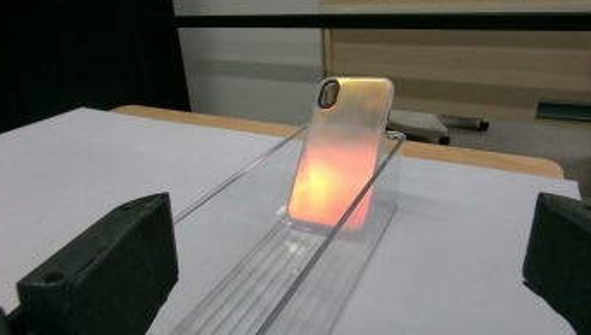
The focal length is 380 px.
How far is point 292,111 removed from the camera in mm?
1710

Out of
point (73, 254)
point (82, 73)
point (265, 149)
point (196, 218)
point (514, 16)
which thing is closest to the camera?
point (73, 254)

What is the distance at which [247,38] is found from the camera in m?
1.65

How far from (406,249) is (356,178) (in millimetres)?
73

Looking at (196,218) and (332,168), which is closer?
(196,218)

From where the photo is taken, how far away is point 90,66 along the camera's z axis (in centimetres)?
145.1

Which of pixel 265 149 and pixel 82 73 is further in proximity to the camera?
pixel 82 73

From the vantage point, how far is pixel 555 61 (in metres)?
1.14

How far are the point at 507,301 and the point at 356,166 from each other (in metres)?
0.15

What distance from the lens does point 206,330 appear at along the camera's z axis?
0.788 feet

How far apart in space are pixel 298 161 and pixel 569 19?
88.0 centimetres

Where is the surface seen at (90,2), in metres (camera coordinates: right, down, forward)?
(-0.738, -0.597, 1.418)

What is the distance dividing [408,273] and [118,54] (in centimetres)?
156.1

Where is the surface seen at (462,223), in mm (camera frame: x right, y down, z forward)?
(147, 49, 320)

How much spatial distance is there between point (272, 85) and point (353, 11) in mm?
495

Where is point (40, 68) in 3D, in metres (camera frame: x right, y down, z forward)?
(-0.846, -0.330, 1.305)

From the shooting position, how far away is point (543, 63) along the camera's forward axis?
45.61 inches

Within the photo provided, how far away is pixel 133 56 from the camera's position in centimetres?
156.5

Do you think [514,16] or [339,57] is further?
[339,57]

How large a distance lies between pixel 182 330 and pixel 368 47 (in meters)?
1.37

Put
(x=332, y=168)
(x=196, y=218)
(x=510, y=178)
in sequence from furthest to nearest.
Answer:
(x=510, y=178) → (x=332, y=168) → (x=196, y=218)

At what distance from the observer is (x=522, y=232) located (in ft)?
0.99

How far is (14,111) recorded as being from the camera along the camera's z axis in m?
1.24
